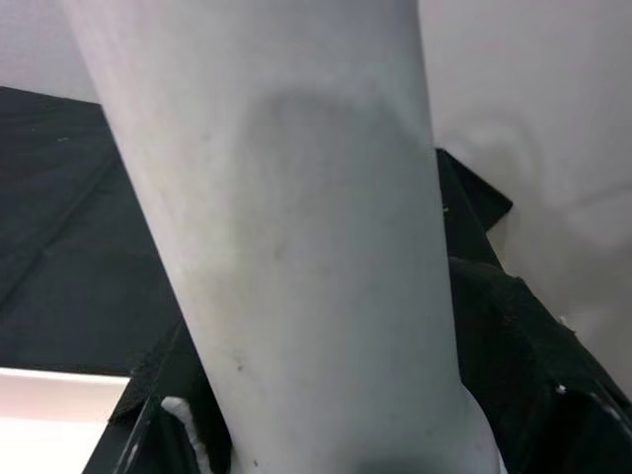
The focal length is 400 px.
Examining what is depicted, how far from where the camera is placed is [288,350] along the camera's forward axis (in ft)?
0.173

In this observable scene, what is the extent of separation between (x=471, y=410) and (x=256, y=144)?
0.183 feet

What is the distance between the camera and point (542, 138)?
413 millimetres

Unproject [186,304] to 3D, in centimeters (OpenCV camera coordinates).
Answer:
(-1.9, 1.1, 5.7)

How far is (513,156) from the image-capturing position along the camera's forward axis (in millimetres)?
423

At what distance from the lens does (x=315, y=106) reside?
0.050m

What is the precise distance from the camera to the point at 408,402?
57 millimetres

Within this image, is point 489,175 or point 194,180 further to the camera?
point 489,175

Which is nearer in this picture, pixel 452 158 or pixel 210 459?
pixel 210 459

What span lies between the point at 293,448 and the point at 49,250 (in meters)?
0.288

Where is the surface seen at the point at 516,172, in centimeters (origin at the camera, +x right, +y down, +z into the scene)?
(21.4, -6.4, 43.4)

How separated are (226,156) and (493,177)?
0.436 m

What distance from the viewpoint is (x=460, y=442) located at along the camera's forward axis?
0.208 feet

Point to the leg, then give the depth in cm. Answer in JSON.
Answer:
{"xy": [295, 247], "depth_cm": 5.1}

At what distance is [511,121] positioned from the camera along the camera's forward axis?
400 millimetres

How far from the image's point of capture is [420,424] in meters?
0.059
